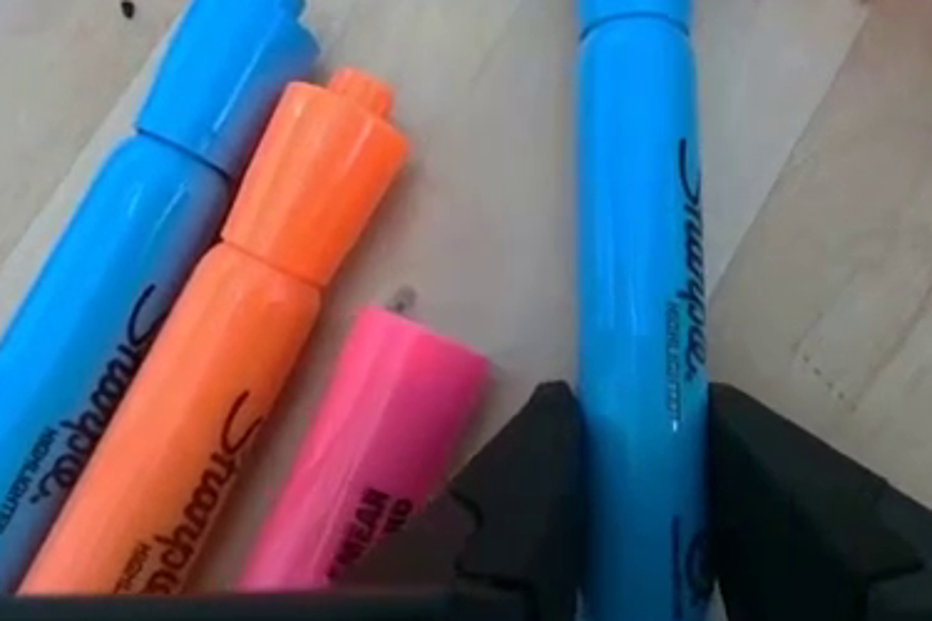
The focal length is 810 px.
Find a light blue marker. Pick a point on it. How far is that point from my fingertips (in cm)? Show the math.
Where the fingertips would meet: pixel (630, 414), depth ≈ 11.0 cm
Light blue marker: pixel (639, 192), depth ≈ 9.2 cm
Forward = object depth − fingertip depth = 9.2 − 11.0 = -1.8 cm
Right of the fingertips ≈ -0.1 cm
Down from the fingertips ≈ -2.8 cm
Straight-line distance = √(forward² + right² + down²) = √((-1.8)² + (-0.1)² + (-2.8)²) = 3.3 cm
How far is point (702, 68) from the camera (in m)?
0.113
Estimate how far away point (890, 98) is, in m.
0.111
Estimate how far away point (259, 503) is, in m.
0.106
